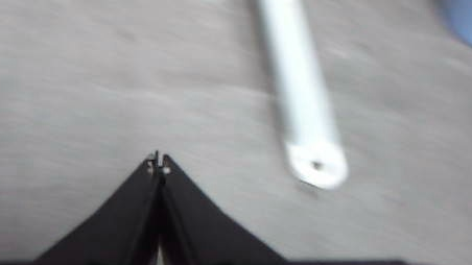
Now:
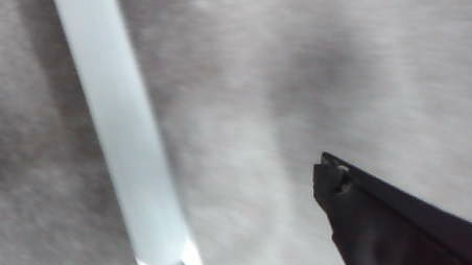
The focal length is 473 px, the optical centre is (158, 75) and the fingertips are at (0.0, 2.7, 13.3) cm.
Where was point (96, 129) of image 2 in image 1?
[282, 74]
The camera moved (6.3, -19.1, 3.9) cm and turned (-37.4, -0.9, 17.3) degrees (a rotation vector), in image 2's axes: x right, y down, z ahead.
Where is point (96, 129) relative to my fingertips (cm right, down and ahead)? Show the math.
In image 1: (282, 74)
Lens distortion: small
With the camera's turn undone = (282, 74) rotated by (37.4, 0.9, -17.3) degrees = (263, -341)
Disparity in y = -341 - 129 = -470 px
Pixels from centre = -341 - 75 = -416 px
Depth = (focal length * move down - pixels from centre * move ahead) / disparity = (473 * (-19.1) - (-416) * 3.9) / (-470) = (-9034.3 - (-1622.4)) / (-470) = -7411.9 / (-470) = 15.8 cm
Right of the camera = (x - centre x) * depth / focal length = (96 - 158) * 15.8 / 473 = -2.1 cm
Down from the camera = (y - centre y) * depth / focal length = (129 - 75) * 15.8 / 473 = 1.8 cm
From the fingertips = (right, down, depth) - fingertips = (-2.1, 1.8, 15.8) - (0.0, 2.7, 13.3) = (-2.1, -0.9, 2.5) cm
Between the fingers? no
